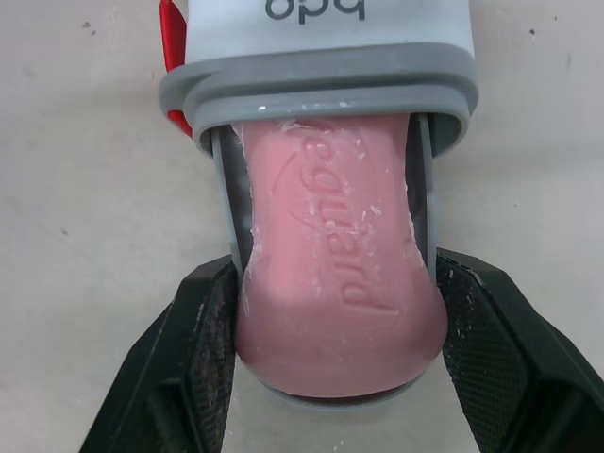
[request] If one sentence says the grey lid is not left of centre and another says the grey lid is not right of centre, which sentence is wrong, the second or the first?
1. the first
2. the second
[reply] 2
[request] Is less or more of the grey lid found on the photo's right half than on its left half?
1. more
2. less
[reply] 1
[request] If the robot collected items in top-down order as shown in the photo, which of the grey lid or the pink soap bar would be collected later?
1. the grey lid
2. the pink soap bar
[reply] 2
